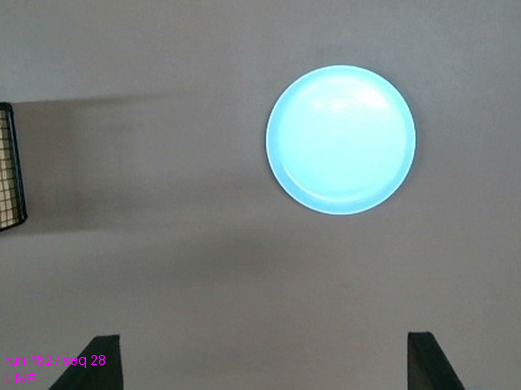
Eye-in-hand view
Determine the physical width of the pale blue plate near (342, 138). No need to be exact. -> about 19 centimeters
